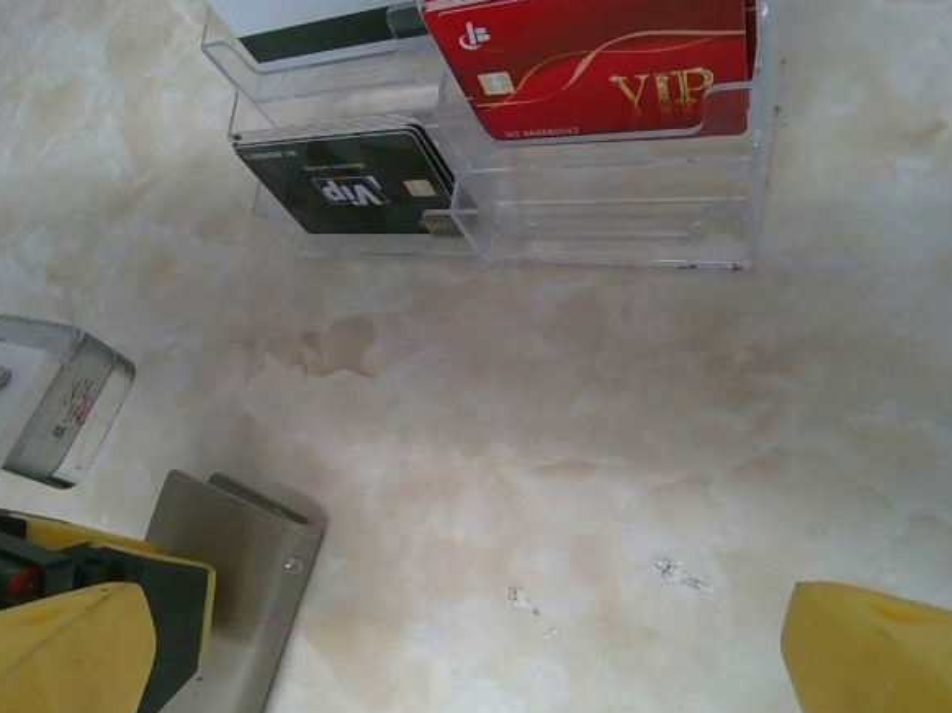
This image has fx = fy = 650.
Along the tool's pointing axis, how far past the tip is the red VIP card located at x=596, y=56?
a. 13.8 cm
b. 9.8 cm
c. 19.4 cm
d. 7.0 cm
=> a.
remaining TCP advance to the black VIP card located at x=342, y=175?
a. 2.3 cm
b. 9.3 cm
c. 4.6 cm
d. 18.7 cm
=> d.
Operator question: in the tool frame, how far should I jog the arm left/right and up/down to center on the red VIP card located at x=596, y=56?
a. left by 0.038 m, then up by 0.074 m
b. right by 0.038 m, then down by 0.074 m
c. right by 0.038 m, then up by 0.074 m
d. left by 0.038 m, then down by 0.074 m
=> c.
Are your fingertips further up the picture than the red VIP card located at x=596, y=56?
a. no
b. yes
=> a.
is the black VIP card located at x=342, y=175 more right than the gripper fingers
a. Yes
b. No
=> b.
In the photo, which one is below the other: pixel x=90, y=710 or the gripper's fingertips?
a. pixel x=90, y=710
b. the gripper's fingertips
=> a.
